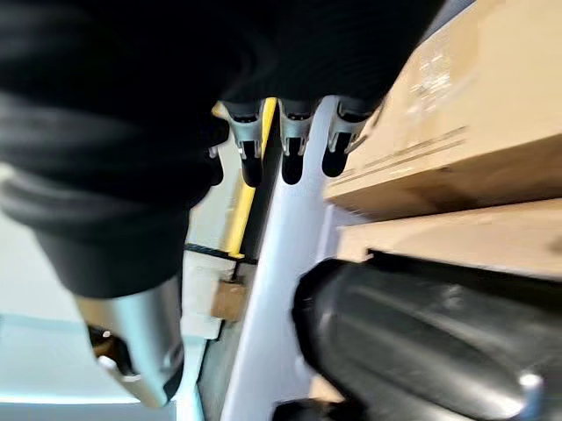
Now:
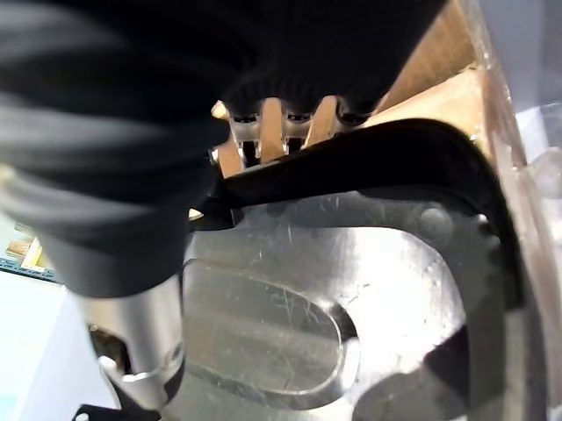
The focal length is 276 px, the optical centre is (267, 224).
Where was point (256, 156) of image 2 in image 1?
on the gripper
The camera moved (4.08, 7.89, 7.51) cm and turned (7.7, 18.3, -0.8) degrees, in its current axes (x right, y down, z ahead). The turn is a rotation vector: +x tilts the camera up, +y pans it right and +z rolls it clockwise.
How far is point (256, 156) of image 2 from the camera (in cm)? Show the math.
Match in image 1: it moves with the camera, so can't triangulate
Depth by eye ≈ 14.3 cm
